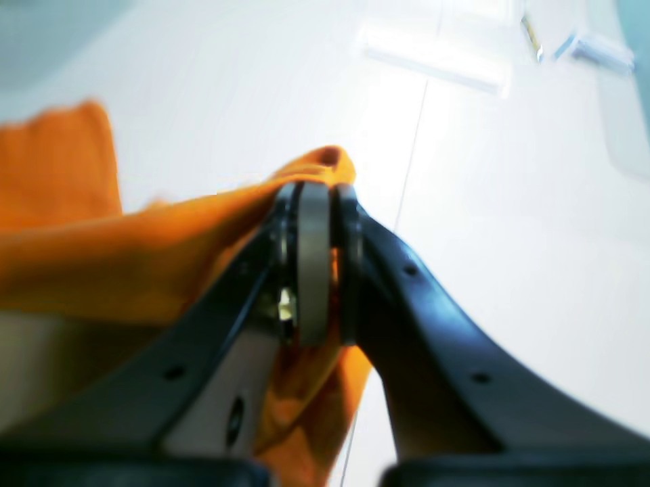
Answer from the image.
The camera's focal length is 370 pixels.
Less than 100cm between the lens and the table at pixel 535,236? Yes
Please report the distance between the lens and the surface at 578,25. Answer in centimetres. About 66.8cm
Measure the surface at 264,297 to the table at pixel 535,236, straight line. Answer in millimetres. About 398mm
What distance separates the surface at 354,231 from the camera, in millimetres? About 93mm
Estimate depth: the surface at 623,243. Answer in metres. About 0.408m
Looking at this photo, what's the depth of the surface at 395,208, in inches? About 15.6in
